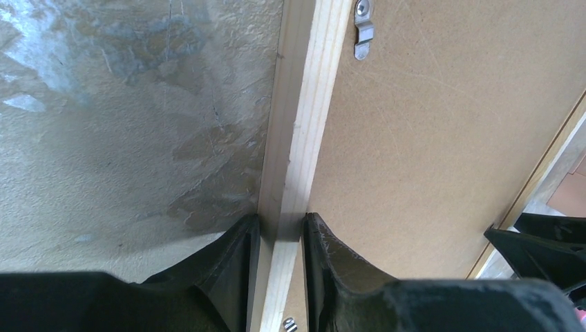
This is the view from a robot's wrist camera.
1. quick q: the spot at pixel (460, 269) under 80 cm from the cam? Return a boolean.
true
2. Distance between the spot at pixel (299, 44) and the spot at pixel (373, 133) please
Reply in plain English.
Going straight from the spot at pixel (299, 44) to the spot at pixel (373, 133) covers 0.074 m.
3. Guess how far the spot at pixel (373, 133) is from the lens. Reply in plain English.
The spot at pixel (373, 133) lies at roughly 0.163 m from the camera.
